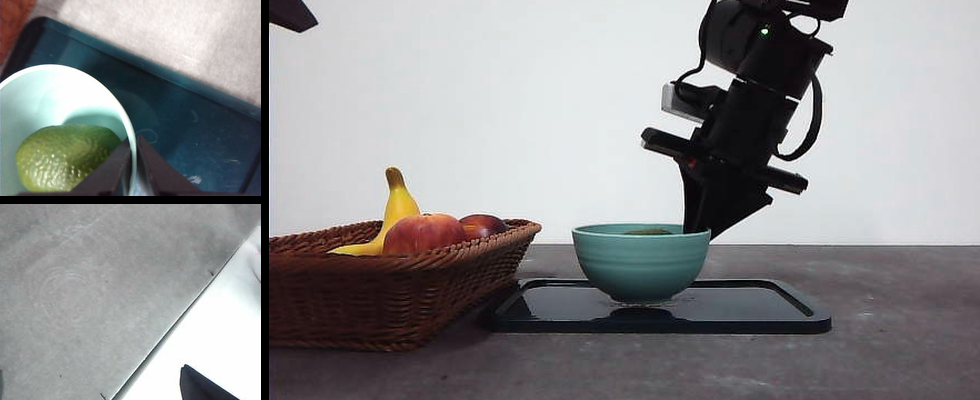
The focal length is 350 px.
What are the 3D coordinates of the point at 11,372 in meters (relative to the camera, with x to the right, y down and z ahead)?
(-0.101, 0.061, 0.292)

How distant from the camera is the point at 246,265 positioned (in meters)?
0.495

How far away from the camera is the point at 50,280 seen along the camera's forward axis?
1.108 feet

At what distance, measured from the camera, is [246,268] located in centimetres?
49.3

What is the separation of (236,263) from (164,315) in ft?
0.505

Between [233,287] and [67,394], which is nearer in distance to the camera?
[67,394]

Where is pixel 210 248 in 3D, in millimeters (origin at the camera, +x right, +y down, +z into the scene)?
(103, -70, 470)

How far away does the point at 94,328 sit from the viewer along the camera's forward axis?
34.5 centimetres

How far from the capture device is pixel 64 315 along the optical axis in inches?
13.12

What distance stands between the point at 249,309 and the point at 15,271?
11.81 inches

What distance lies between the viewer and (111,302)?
1.198 feet

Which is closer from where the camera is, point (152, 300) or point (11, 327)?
point (11, 327)

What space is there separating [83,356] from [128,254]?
0.132m

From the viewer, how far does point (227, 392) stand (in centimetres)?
10.4

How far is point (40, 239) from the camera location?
34.6 cm

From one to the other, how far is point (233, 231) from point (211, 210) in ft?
0.139

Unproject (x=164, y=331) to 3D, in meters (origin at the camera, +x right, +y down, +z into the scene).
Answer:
(0.037, 0.032, 0.389)

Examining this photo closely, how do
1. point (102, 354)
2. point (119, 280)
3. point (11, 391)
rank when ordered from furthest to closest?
point (119, 280), point (102, 354), point (11, 391)

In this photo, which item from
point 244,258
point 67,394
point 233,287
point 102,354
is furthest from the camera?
point 244,258

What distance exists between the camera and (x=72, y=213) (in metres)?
0.377

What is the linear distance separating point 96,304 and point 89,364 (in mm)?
63

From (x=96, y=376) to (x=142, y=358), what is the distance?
57mm

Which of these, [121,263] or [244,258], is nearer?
[121,263]
